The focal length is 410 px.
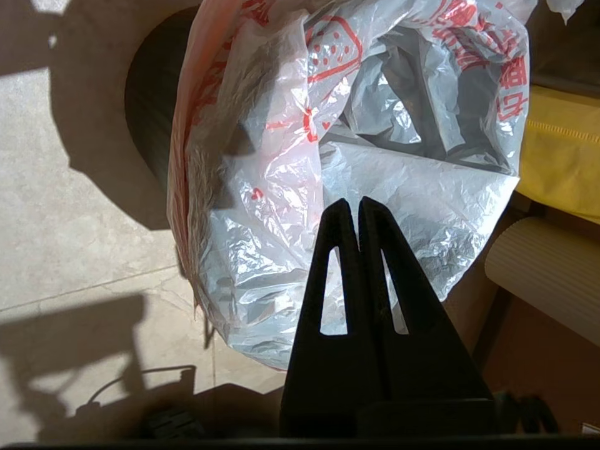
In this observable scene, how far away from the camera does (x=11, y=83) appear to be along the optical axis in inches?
13.51

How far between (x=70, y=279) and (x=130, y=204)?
4.03 inches

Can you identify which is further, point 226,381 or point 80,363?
point 226,381

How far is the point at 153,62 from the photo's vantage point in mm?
365

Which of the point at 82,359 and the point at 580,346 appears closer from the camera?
the point at 82,359

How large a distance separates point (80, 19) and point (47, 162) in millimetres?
129

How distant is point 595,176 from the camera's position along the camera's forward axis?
0.534 meters

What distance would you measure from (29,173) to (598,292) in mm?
784

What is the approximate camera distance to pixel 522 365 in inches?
42.45

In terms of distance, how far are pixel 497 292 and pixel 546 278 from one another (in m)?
0.475

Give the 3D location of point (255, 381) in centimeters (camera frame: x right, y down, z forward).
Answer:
(-7.6, 27.2, 70.9)

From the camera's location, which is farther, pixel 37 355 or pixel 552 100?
pixel 552 100

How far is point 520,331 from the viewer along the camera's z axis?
1.067 meters

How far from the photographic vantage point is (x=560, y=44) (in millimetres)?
665

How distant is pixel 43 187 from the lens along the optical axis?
15.41 inches

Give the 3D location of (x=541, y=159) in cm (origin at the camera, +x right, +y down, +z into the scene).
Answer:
(35.2, -9.6, 57.7)

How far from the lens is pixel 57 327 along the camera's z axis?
463 millimetres

